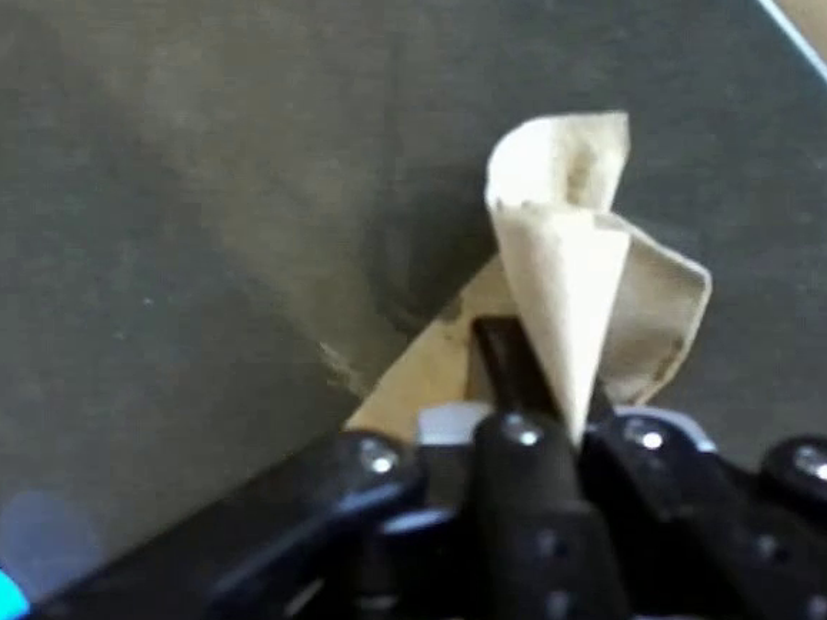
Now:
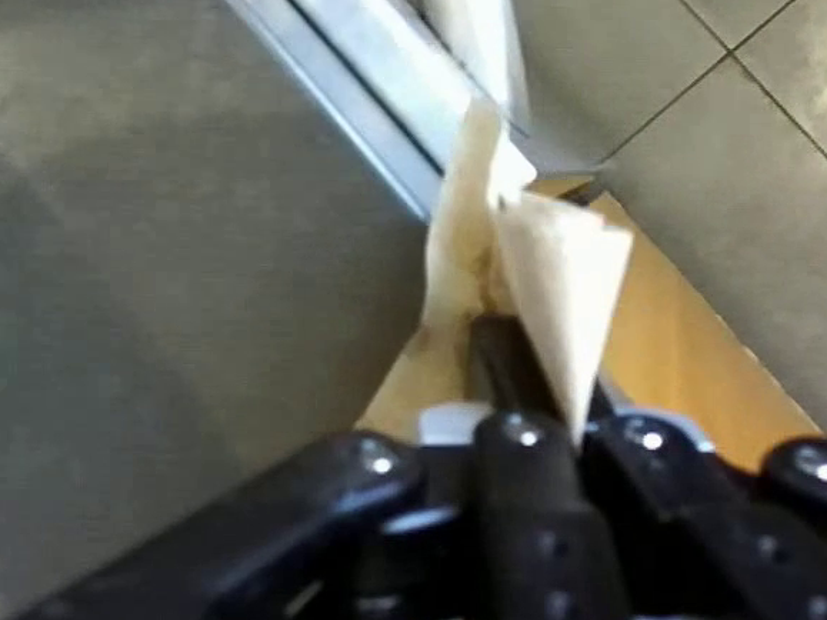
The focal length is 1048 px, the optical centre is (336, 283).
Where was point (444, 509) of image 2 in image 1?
on the gripper
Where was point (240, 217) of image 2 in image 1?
out of view
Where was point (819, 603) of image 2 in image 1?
on the gripper
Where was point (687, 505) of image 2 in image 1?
on the gripper
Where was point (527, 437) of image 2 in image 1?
on the gripper
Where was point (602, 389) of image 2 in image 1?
on the gripper
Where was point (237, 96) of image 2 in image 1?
out of view
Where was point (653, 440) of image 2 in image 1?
on the gripper
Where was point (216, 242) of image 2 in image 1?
out of view
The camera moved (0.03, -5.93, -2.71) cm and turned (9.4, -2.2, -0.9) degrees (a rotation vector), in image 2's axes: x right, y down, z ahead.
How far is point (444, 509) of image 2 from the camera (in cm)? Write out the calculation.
Same point in image 1: it moves with the camera, so can't triangulate
Depth ≈ 12.1 cm
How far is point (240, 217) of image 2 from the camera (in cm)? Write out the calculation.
Same point in image 1: out of view, so can't triangulate
Depth ≈ 20.4 cm
